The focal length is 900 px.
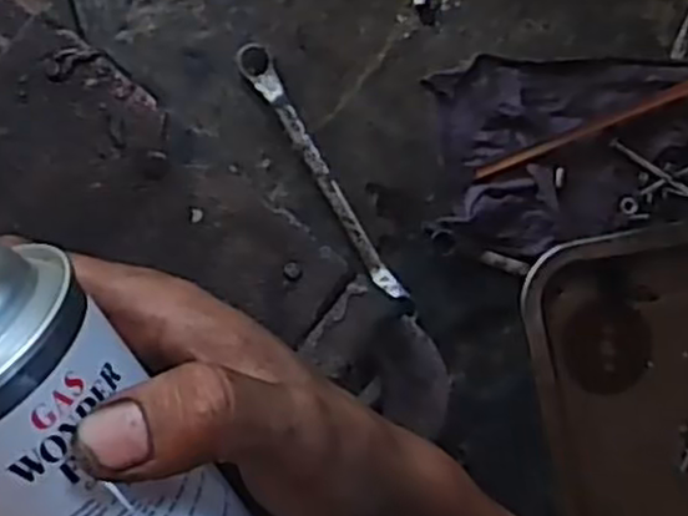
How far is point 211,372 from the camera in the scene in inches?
8.18

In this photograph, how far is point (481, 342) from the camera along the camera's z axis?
0.617 metres

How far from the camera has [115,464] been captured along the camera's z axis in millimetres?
206

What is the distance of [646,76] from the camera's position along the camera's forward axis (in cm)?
61.7

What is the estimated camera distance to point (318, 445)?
0.230 m

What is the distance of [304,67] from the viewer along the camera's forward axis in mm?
631

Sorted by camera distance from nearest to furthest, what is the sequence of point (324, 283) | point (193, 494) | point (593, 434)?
point (193, 494), point (324, 283), point (593, 434)

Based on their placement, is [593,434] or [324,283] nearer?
[324,283]

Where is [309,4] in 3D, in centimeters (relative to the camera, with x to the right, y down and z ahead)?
(-2.4, -18.0, 63.5)

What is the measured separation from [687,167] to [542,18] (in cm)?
14.4

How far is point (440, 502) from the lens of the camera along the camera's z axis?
0.296 meters

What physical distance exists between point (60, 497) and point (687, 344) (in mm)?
498

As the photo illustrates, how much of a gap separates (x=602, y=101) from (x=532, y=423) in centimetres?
22.6

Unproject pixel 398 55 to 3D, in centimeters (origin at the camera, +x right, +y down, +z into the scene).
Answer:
(3.8, -14.2, 62.9)

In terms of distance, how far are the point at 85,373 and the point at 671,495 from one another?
0.508 meters

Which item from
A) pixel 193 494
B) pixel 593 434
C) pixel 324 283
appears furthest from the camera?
pixel 593 434

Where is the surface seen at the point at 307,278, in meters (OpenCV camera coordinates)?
(-0.013, 0.008, 0.329)

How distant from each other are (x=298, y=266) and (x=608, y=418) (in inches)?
13.69

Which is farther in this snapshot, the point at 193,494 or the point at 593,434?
the point at 593,434

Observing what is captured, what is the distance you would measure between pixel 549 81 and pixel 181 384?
48.3cm

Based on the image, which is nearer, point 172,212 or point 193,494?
point 193,494

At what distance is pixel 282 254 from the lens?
13.00 inches

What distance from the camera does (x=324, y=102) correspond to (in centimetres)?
62.8
